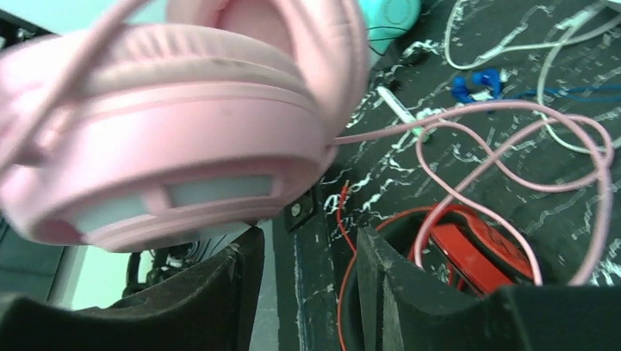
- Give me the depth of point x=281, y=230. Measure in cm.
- 59.5 cm
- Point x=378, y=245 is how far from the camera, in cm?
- 11.5 cm
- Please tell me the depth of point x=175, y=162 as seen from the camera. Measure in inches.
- 3.5 in
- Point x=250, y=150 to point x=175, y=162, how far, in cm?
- 1.9 cm
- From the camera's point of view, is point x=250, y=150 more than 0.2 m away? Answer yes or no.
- no
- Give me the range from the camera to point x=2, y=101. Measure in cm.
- 8.9 cm
